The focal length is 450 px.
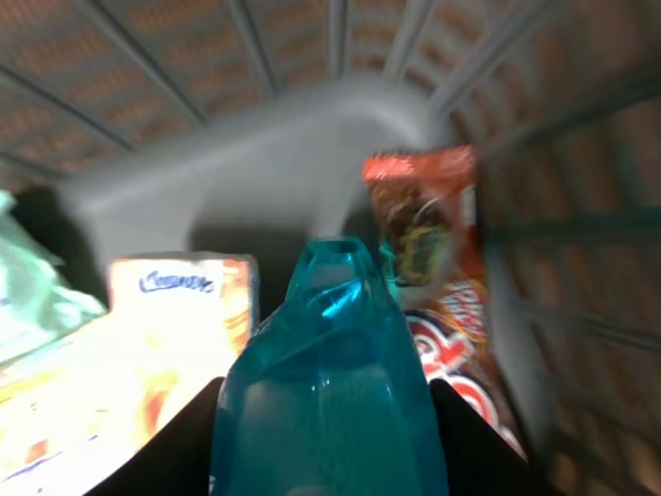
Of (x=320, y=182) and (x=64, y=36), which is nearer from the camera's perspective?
(x=64, y=36)

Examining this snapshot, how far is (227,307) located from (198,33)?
95mm

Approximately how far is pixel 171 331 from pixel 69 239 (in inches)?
3.55

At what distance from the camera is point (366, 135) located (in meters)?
0.216

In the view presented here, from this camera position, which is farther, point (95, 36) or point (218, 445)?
point (95, 36)

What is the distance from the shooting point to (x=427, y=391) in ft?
0.251

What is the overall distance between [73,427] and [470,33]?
0.724 ft

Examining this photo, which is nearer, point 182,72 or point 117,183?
point 182,72

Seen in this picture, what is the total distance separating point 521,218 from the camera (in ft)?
0.568

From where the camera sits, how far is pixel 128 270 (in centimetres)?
16.8

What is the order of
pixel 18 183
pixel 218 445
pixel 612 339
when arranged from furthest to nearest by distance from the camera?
pixel 18 183 > pixel 612 339 > pixel 218 445

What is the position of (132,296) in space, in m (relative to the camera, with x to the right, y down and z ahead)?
(-0.075, 0.019, 0.169)

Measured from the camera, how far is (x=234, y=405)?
71 mm

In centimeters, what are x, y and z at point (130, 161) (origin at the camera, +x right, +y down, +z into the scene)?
(-9.5, -4.1, 20.9)

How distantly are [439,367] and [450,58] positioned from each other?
0.130 metres

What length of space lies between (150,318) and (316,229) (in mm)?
87

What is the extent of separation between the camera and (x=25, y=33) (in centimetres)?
11.2

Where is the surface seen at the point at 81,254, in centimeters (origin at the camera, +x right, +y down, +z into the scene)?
(-12.3, 0.3, 21.7)

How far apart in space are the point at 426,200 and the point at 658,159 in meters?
0.100

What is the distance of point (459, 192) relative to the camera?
197mm

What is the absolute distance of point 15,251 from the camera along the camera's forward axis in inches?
7.55

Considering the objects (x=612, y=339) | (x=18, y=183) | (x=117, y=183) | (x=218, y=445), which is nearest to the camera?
(x=218, y=445)

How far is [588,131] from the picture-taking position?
125 mm
